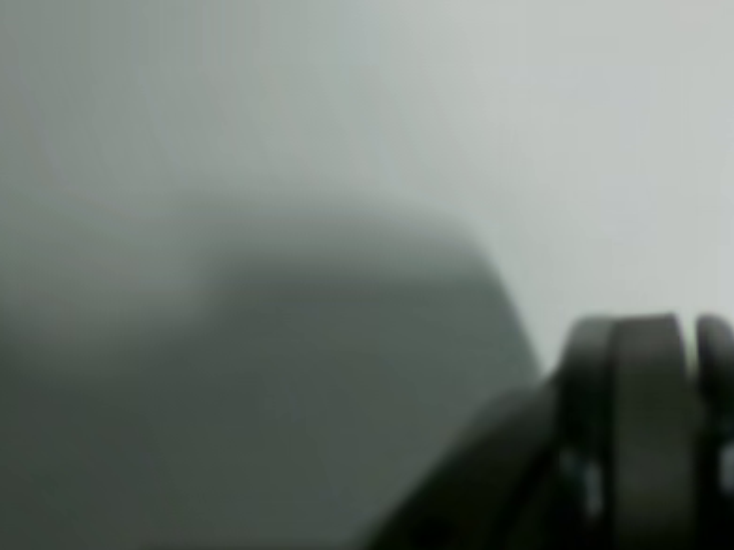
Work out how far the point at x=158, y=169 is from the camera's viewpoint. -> 0.165 meters.
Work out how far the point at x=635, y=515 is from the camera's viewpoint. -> 0.089 meters.
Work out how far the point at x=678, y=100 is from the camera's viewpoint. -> 0.140 meters.
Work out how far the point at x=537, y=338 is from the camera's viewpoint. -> 0.146 meters.
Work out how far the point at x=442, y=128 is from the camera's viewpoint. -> 0.151 meters.
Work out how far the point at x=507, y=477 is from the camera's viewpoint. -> 0.089 meters.
